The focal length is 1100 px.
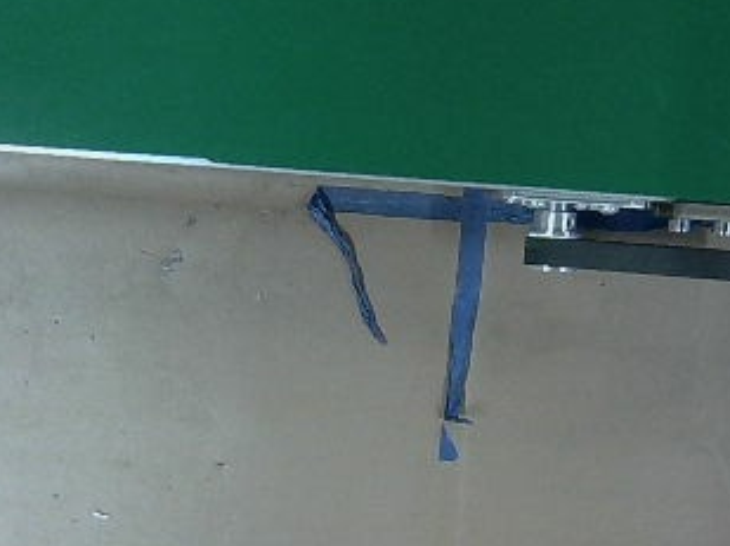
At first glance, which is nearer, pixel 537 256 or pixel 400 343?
pixel 537 256

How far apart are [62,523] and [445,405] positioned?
6.40 inches

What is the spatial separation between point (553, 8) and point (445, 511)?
0.201 meters

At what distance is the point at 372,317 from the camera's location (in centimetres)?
43.7

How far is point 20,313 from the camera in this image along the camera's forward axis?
0.435 m

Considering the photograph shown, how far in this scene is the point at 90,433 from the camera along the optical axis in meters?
0.439

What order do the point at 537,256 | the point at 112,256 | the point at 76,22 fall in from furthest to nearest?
the point at 112,256 > the point at 537,256 > the point at 76,22

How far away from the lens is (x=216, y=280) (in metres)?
0.435

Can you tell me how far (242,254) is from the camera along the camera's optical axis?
43.5cm

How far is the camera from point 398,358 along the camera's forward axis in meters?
0.438

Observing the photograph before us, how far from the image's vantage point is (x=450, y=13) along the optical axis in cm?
36.3

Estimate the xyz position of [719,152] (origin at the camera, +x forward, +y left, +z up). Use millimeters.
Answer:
(365, -116, 39)

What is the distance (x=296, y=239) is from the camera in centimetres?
43.5

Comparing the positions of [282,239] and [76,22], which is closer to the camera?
[76,22]

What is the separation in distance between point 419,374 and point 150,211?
0.407 feet

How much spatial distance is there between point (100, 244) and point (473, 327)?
0.494 ft

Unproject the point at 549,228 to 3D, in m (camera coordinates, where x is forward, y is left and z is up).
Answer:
(0.389, -0.065, 0.016)

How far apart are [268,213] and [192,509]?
0.405 feet

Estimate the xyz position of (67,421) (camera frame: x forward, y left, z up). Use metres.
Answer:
(0.438, 0.119, -0.060)

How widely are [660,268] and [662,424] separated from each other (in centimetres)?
9.0

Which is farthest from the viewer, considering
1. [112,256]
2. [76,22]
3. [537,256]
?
[112,256]

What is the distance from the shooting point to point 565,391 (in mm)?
439

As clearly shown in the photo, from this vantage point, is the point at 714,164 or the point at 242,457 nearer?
the point at 714,164
